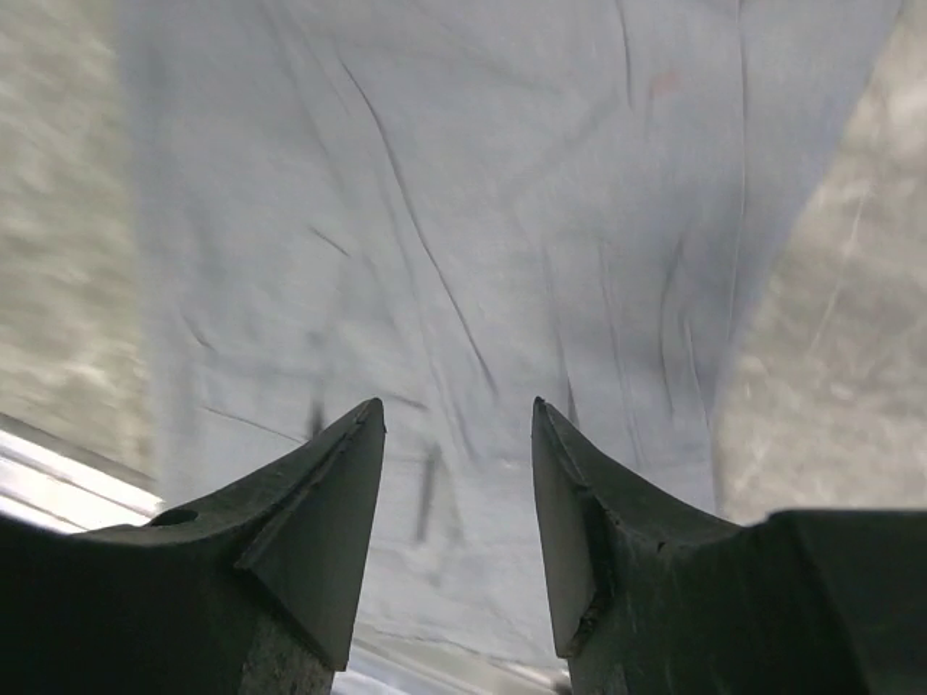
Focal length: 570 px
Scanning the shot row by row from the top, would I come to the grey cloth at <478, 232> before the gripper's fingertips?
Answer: yes
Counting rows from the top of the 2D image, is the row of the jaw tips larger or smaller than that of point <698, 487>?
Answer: smaller
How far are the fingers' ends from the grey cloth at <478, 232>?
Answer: about 0.099 m
